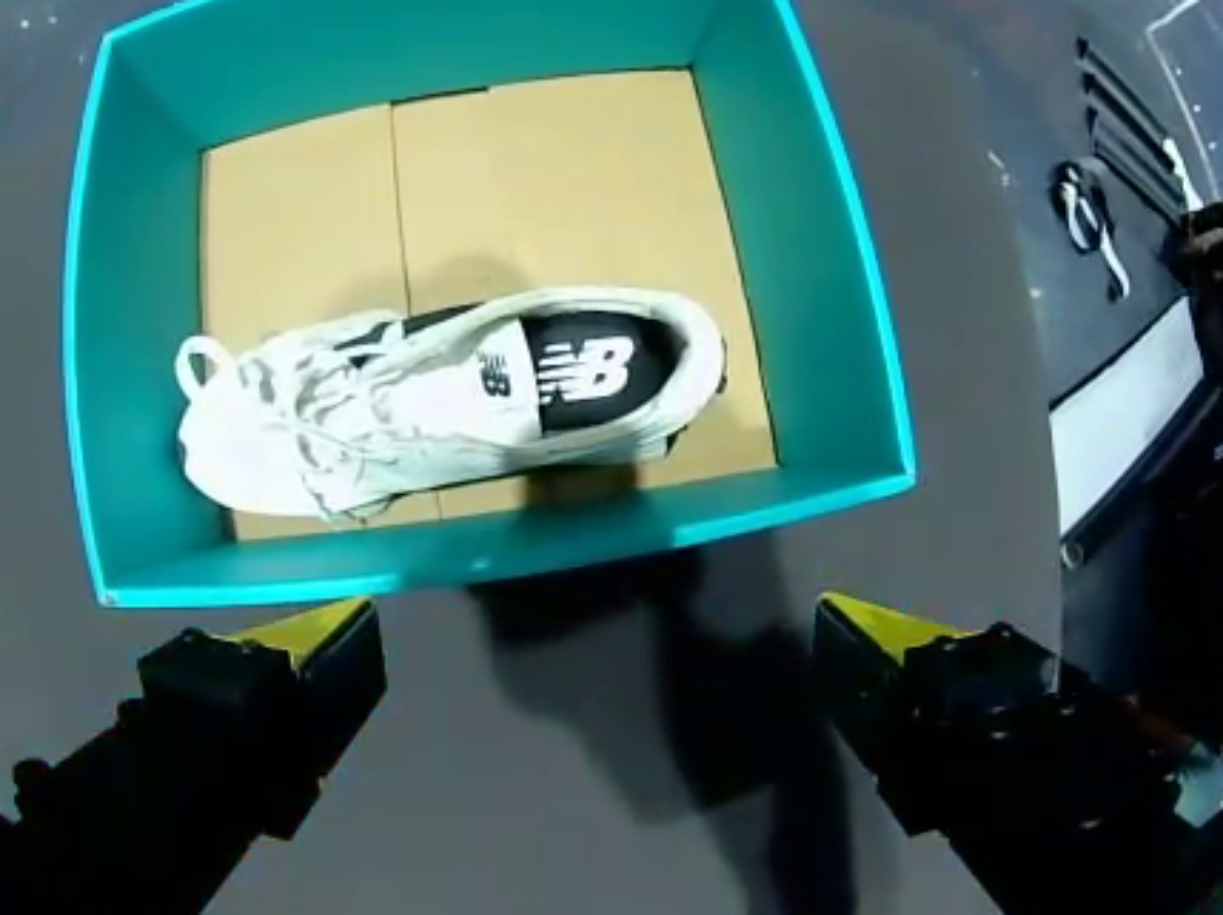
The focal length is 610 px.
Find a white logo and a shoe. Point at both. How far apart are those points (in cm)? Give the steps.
White logo: at (594, 369), depth ≈ 31.0 cm
Shoe: at (340, 417), depth ≈ 26.2 cm
Gap across the image ≈ 11.9 cm
Depth gap = 31.0 − 26.2 = 4.8 cm
Straight-line distance = √(gap across the image² + depth gap²) = √(11.9² + 4.8²) = 12.8 cm
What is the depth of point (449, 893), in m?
0.315
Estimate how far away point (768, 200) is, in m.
0.323
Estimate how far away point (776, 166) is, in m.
0.303
